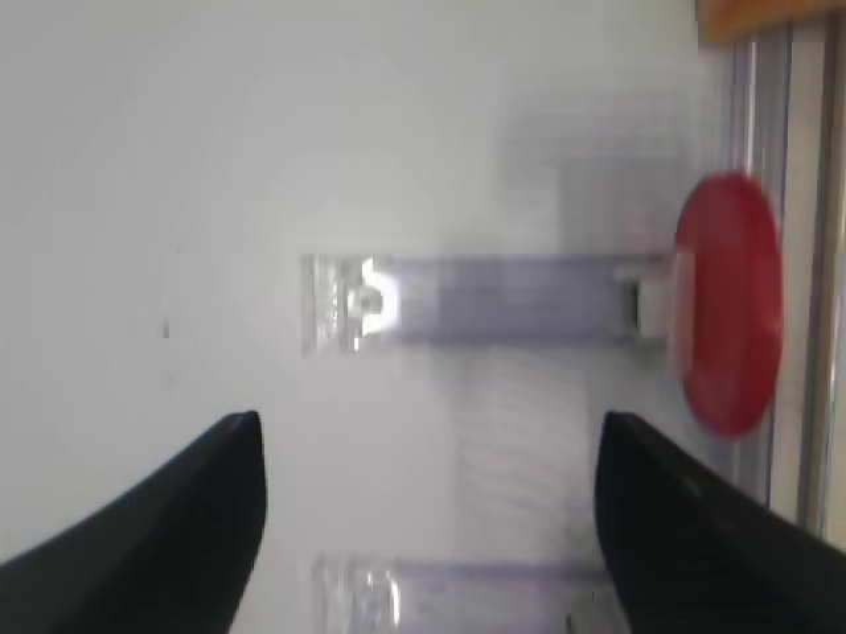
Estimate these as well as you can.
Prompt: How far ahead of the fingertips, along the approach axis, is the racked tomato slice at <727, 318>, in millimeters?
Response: 78 mm.

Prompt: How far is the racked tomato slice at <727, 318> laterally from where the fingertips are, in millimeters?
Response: 92 mm to the right.

